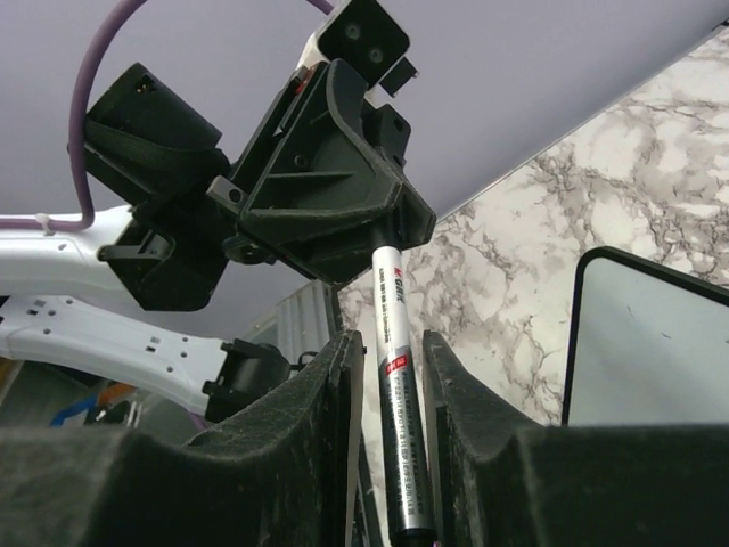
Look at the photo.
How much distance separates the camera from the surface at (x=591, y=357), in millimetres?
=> approx. 274 mm
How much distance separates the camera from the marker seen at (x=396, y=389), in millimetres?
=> approx. 131 mm
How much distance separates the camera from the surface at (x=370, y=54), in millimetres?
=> approx. 281 mm
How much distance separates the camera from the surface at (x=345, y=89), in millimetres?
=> approx. 244 mm
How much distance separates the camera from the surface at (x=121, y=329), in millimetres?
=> approx. 485 mm
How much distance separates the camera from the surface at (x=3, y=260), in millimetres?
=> approx. 383 mm
